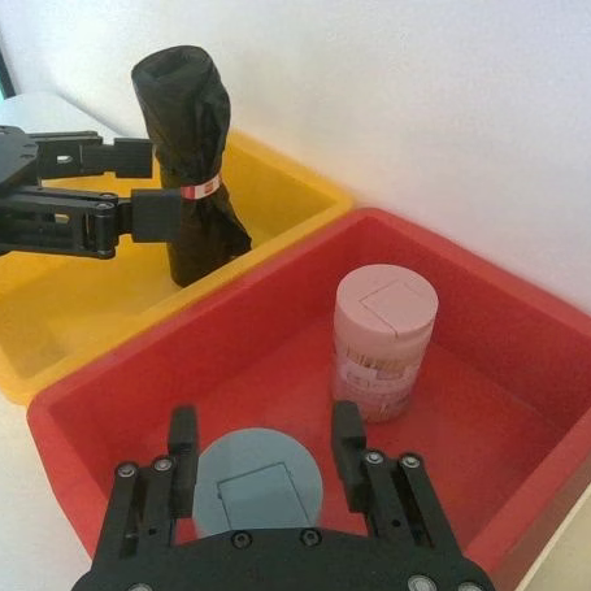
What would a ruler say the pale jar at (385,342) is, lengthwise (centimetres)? 8.6
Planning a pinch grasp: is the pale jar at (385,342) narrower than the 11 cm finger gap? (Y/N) Y
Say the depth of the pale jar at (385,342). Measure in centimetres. 24.0
